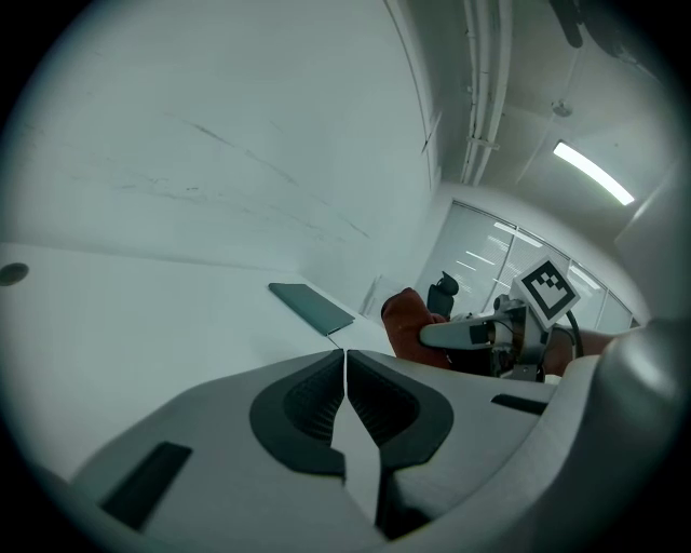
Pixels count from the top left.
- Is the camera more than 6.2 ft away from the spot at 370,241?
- No
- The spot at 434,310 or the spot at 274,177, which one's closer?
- The spot at 274,177
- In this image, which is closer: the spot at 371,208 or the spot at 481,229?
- The spot at 371,208
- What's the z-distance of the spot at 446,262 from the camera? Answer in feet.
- 8.1 ft
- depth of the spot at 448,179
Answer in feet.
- 7.7 ft
